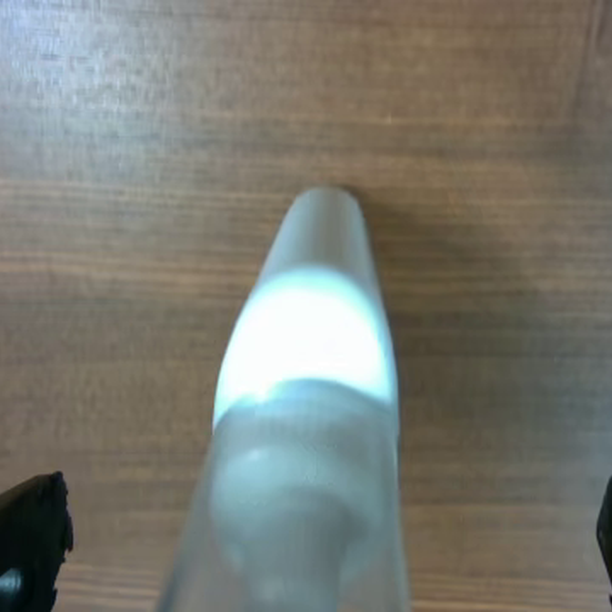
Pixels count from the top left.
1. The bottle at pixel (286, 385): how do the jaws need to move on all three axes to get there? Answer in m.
0.007 metres to the left, 0.024 metres up and 0.000 metres forward from the fingertips.
